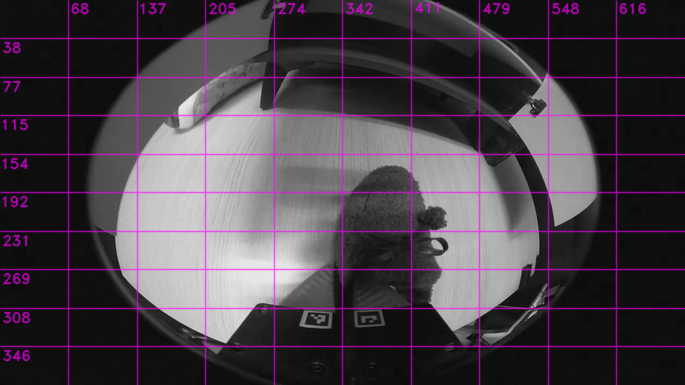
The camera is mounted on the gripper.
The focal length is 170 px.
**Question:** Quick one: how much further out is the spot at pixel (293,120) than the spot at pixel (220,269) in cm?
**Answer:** 8.7 cm

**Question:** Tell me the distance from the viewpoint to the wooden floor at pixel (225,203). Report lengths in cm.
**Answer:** 15.8 cm

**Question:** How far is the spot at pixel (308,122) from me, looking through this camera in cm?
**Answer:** 21.8 cm

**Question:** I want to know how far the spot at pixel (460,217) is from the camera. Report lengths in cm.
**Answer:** 19.5 cm

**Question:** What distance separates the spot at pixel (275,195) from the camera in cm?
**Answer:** 17.1 cm

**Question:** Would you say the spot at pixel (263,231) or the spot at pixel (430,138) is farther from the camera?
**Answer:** The spot at pixel (430,138)

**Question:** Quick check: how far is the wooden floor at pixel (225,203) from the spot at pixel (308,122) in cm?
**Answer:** 16.3 cm

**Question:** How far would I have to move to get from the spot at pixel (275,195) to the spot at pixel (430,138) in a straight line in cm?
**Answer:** 26.2 cm

